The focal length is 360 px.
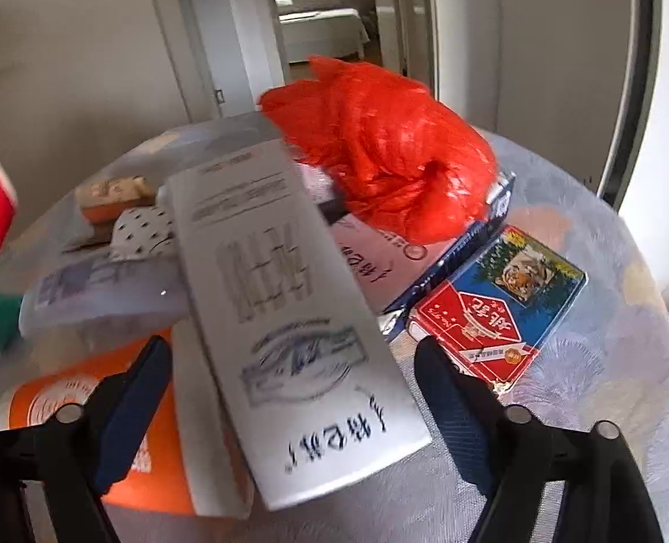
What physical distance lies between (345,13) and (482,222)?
12.163 feet

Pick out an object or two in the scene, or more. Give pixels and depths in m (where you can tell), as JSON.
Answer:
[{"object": "long grey-white carton", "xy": [291, 309], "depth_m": 0.106}, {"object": "red plastic bag", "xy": [383, 153], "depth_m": 0.129}, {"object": "card packet", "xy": [498, 314], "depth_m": 0.148}, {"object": "clear bottle", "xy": [107, 291]}, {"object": "orange cup", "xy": [76, 378], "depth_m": 0.111}]

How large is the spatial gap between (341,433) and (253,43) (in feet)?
7.543

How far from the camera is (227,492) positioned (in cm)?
10.0

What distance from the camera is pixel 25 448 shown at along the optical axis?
0.050 meters

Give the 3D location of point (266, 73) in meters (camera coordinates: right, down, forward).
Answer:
(-0.410, -1.254, 1.972)

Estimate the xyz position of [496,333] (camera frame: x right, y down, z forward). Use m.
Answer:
(0.071, 0.027, 0.142)

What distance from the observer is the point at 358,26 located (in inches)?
115.84

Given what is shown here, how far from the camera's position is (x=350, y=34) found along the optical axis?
299.5cm

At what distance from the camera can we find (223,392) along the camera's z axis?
97 mm

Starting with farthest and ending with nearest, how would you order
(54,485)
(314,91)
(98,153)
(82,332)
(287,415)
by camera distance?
(98,153)
(82,332)
(314,91)
(287,415)
(54,485)

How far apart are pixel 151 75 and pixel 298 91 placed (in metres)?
0.899

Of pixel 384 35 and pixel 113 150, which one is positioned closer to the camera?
pixel 113 150

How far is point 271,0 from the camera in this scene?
1.707m

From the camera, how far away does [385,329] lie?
14.9 centimetres

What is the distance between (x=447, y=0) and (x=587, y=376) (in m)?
0.944

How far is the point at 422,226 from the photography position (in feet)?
0.472

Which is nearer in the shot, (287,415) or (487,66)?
(287,415)
